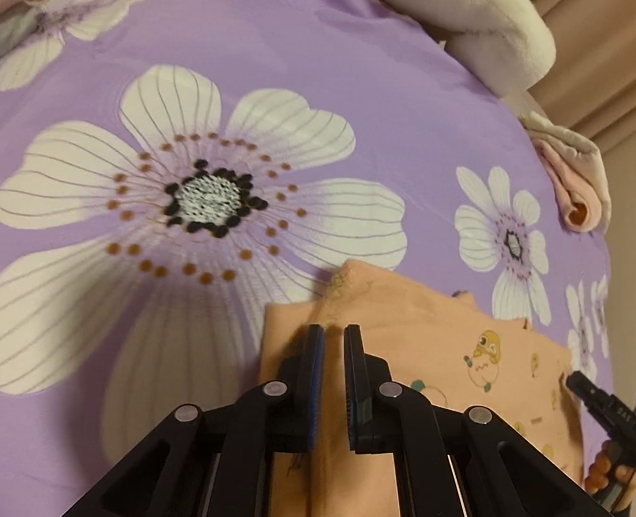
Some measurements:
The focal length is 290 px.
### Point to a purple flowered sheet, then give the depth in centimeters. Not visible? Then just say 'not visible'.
(292,53), 22.3cm

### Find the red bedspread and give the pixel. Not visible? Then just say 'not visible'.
not visible

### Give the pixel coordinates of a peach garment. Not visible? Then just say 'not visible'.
(434,351)

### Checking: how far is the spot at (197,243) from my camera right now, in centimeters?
about 12.6cm

